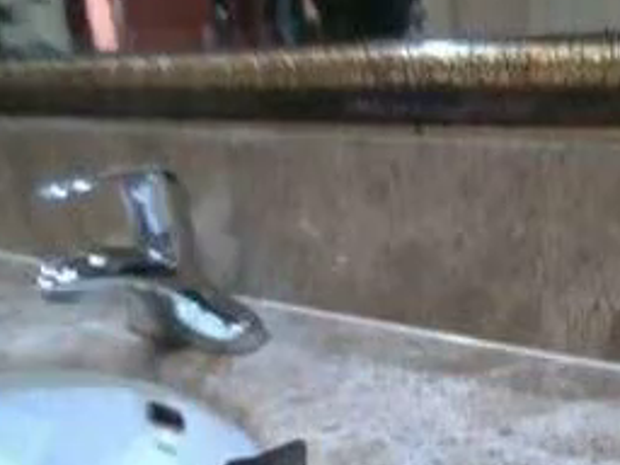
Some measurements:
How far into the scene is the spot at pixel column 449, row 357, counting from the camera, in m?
0.602 metres
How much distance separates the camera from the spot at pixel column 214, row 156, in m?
0.760 metres
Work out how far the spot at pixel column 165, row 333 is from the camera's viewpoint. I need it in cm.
70.9 centimetres
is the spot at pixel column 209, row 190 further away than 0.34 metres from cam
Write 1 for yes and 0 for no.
1
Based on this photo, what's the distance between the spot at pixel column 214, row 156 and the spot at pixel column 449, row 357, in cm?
27.9 centimetres
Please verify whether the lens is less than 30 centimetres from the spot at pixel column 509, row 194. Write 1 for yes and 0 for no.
0
